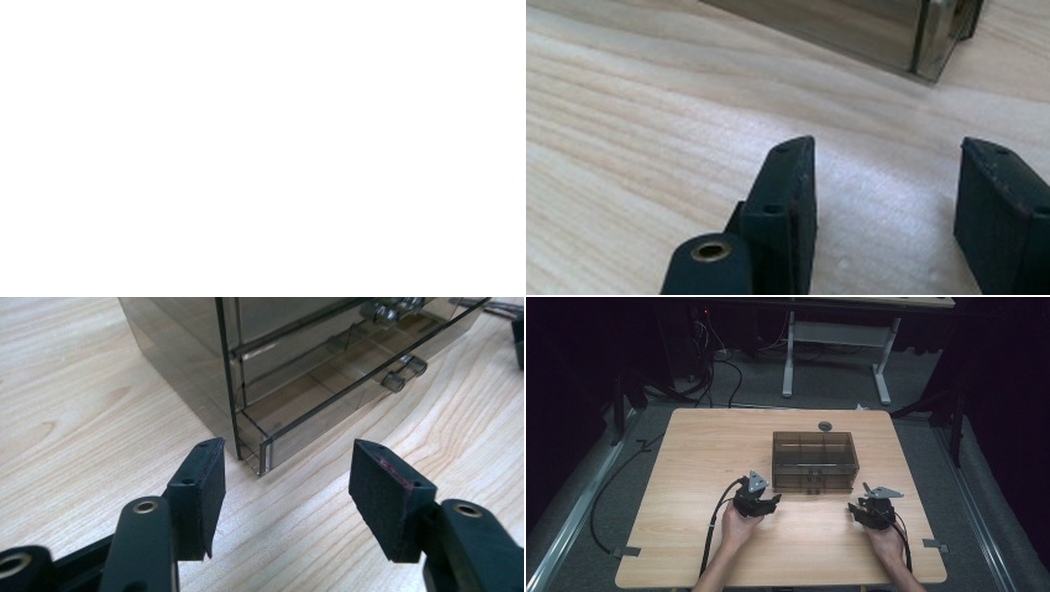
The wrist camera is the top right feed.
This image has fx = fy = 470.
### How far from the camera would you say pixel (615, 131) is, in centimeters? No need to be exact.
The camera is 13 centimeters from pixel (615, 131).

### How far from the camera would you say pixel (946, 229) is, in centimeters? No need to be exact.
The camera is 11 centimeters from pixel (946, 229).

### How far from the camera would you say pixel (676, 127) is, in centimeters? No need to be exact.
The camera is 13 centimeters from pixel (676, 127).

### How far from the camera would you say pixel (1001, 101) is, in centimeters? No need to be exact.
The camera is 12 centimeters from pixel (1001, 101).

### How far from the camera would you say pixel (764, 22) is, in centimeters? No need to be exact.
The camera is 14 centimeters from pixel (764, 22).

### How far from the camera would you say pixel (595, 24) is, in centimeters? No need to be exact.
The camera is 15 centimeters from pixel (595, 24).

